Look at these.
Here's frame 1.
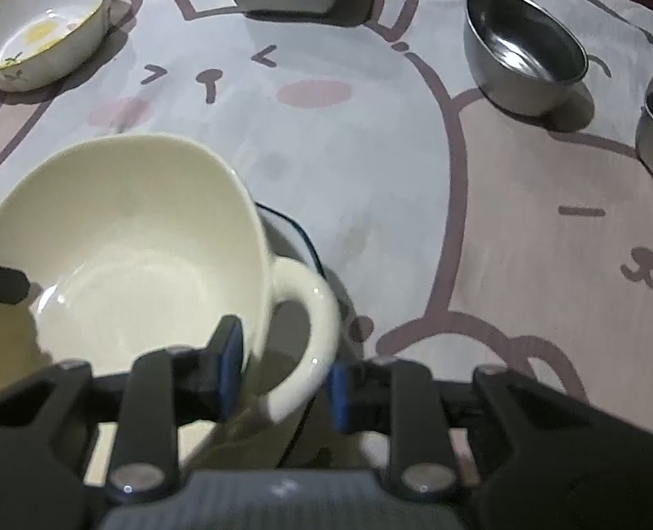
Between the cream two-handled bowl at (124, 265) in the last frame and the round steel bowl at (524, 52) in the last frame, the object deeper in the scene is the round steel bowl.
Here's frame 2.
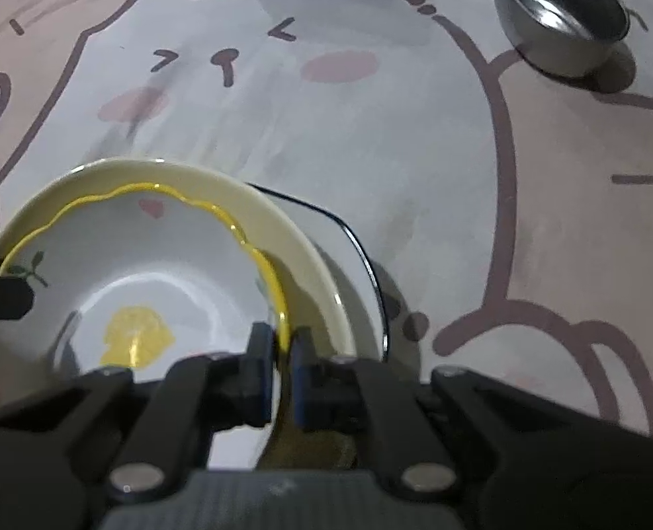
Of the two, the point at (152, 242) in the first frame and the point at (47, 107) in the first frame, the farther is the point at (47, 107) in the first frame.
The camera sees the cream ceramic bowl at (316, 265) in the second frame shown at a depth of 158 mm.
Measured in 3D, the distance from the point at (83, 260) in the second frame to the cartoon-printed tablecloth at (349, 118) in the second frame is 167 mm.
